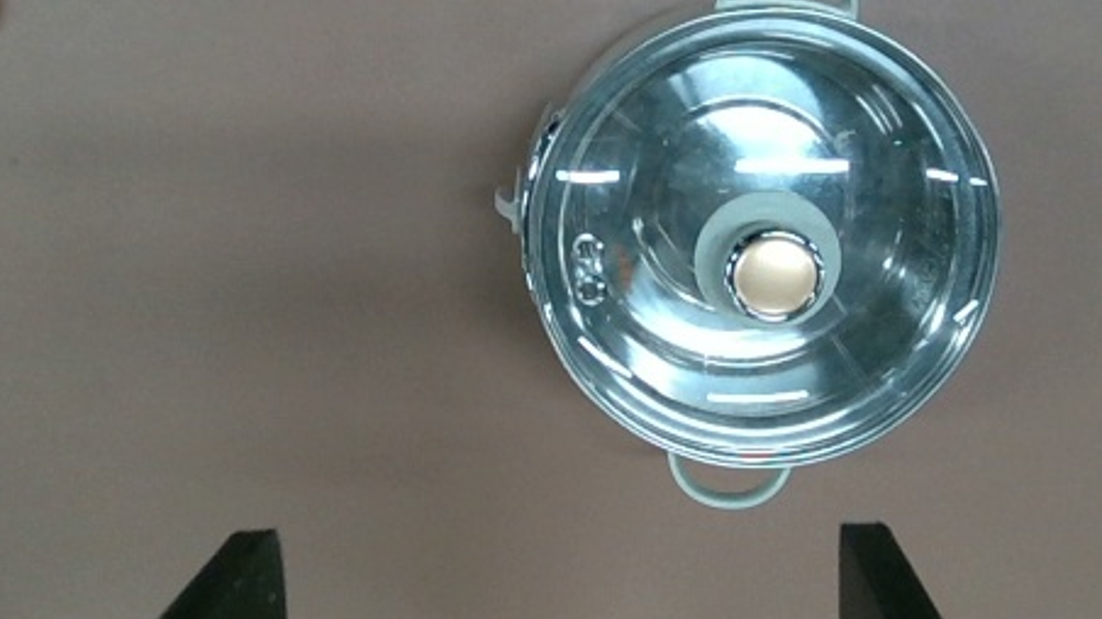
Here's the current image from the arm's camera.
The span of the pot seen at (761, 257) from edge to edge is 24.0 cm.
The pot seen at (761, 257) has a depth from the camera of 43.3 cm.
